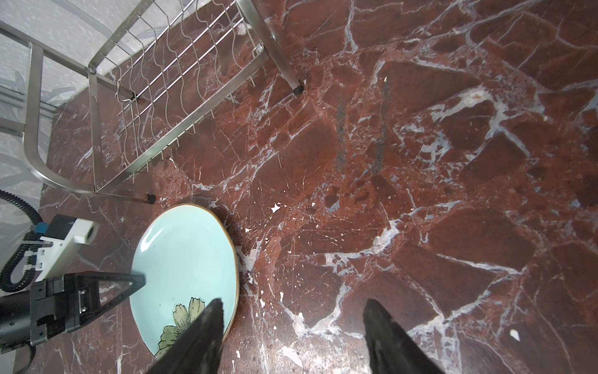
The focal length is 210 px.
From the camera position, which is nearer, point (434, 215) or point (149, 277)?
point (434, 215)

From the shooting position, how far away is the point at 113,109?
48.6cm

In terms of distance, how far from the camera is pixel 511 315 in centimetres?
17.2

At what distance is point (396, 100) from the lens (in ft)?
0.78

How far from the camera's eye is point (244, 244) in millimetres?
286

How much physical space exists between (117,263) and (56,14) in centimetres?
49.5

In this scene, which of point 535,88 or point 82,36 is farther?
point 82,36

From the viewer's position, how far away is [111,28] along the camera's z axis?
1.546 feet

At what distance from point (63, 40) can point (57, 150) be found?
0.887 ft

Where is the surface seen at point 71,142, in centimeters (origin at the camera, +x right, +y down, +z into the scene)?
(-57.6, -11.5, 55.1)

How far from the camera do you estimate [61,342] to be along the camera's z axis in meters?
0.42

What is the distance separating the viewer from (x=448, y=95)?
0.22 m

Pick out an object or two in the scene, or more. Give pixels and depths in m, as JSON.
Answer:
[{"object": "plate", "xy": [184, 256], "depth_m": 0.321}]

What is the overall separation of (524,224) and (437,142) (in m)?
0.10

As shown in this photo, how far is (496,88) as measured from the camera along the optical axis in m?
0.20

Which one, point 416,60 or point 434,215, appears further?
point 416,60

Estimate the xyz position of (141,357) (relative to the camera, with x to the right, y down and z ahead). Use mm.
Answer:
(-232, 246, 327)

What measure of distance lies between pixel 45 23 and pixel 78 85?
0.18m
